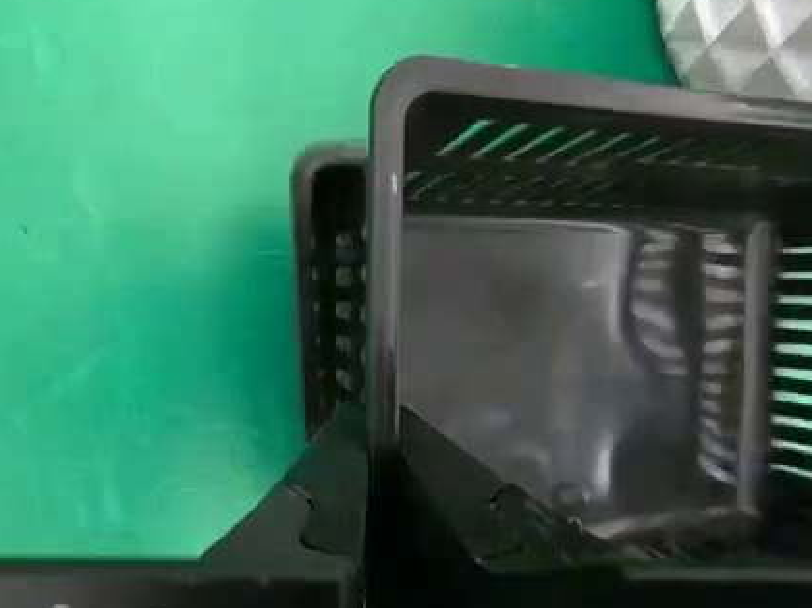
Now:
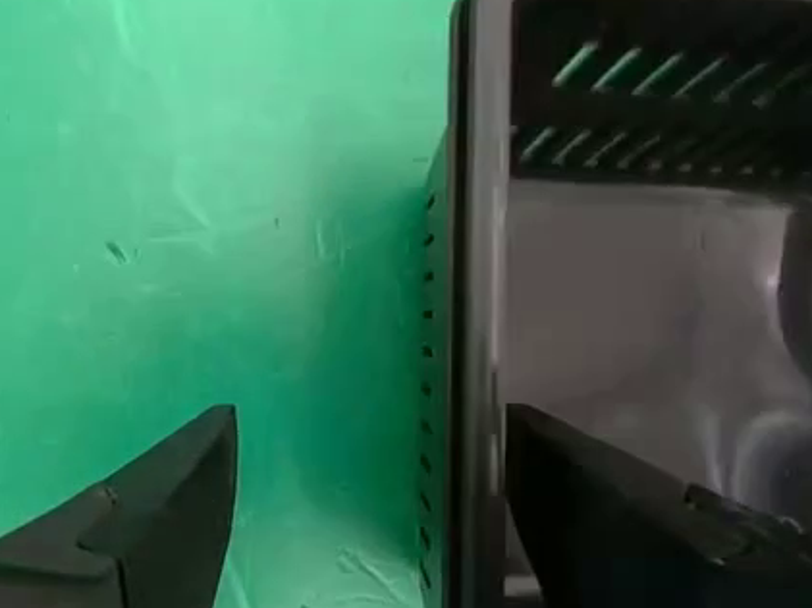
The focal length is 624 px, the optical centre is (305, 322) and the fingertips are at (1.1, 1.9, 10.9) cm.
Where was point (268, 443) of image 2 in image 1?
[164, 370]
